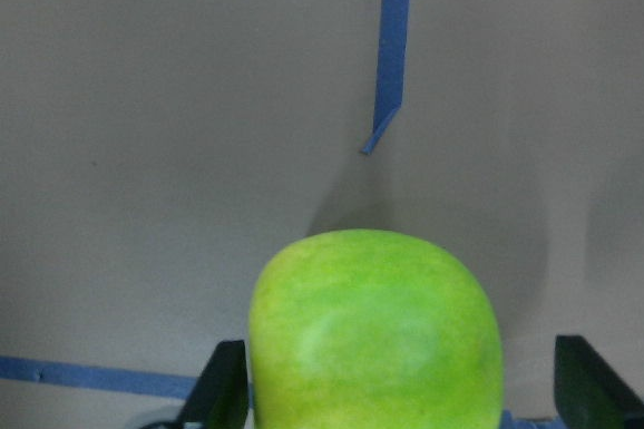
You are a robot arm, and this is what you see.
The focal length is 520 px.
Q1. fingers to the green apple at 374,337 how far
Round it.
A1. 0.01 m

